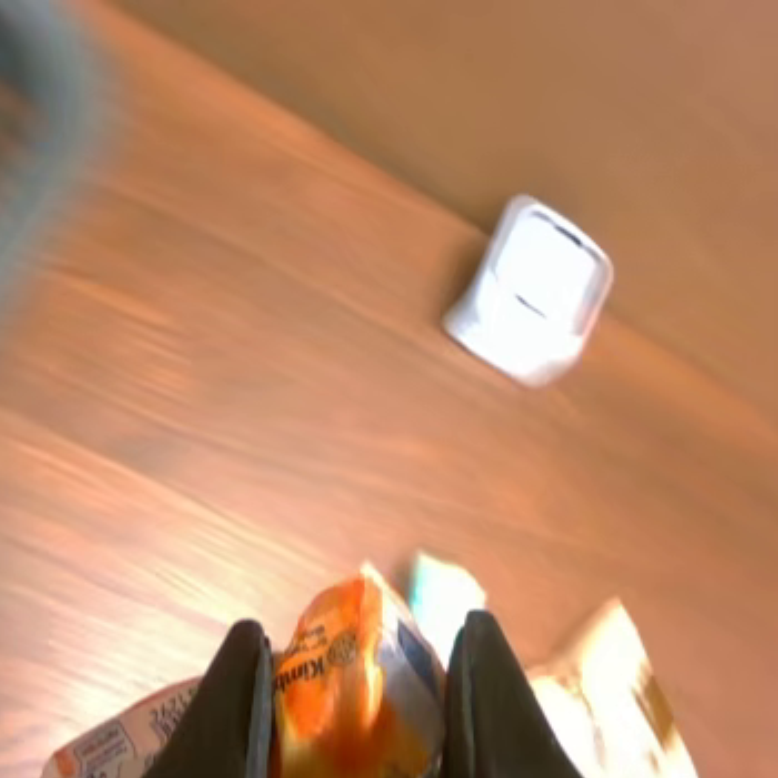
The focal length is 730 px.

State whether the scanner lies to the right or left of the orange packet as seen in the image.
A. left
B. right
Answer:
B.
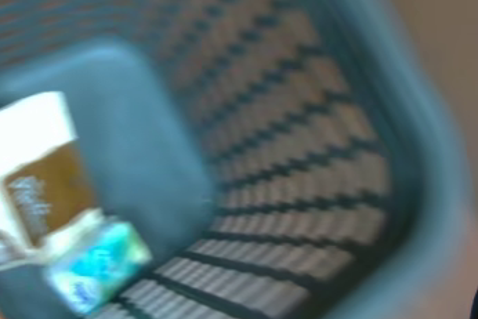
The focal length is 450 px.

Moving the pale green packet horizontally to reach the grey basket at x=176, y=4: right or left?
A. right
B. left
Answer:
A.
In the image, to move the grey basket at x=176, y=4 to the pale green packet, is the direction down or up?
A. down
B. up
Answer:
A.
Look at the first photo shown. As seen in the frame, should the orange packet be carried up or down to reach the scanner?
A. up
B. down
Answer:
A.
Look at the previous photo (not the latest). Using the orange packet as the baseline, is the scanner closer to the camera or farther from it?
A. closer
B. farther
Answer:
B.
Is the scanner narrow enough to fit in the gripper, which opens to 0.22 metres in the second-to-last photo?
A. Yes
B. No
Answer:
A.
